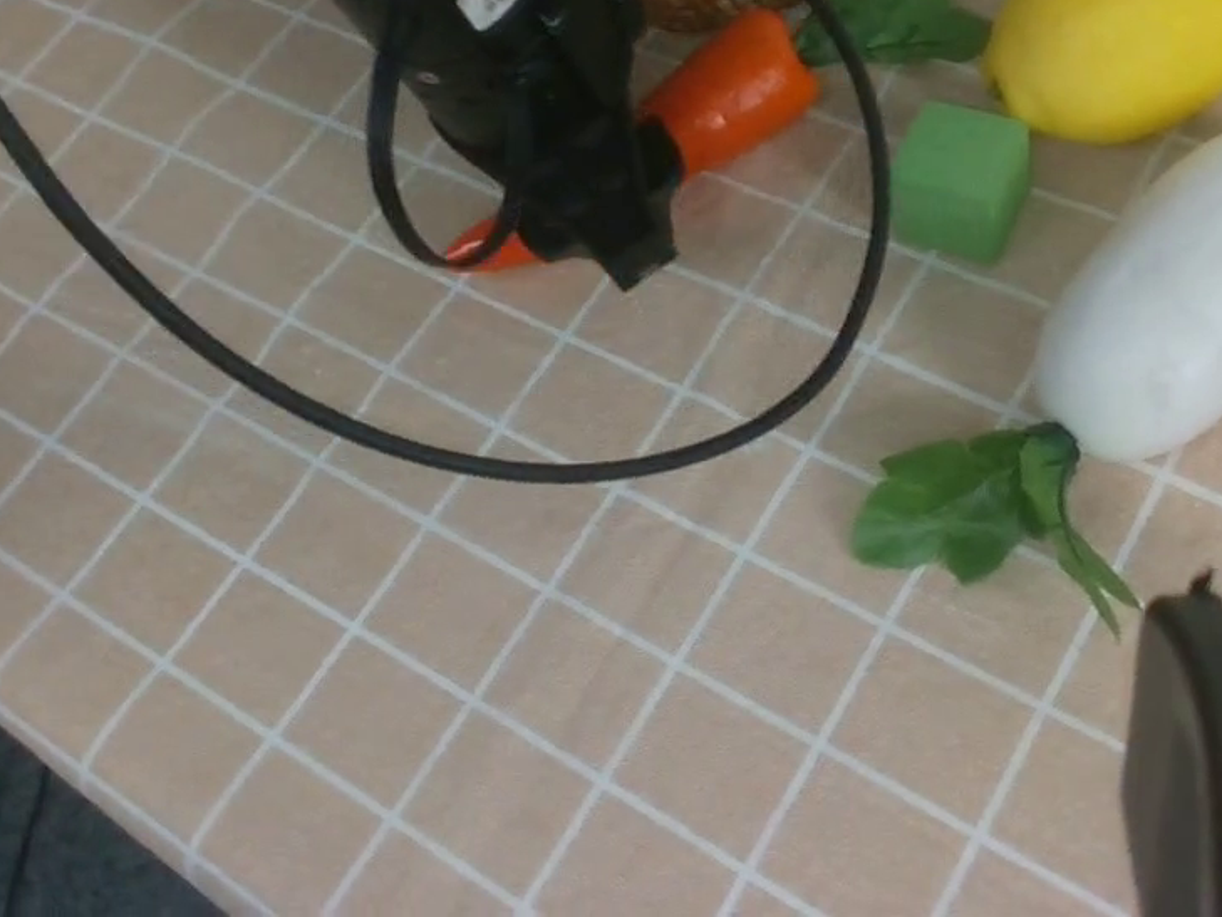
Q: If the white radish at 1182,302 is going to bump into the leafy vegetable at 966,500 by moving sideways, it has to move which way in the picture, left or right?
A: left
Q: In pixel coordinates, is x of the white radish at 1182,302 minus x of the leafy vegetable at 966,500 negative or positive?
A: positive
Q: In OpenGL-style texture coordinates with v = 0 at the bottom of the image, which has the greater v, the white radish at 1182,302 or the leafy vegetable at 966,500?
A: the white radish
Q: When a scanner sweeps this picture from top to bottom, does it reach the green cube at 959,173 earlier than the leafy vegetable at 966,500?
A: yes
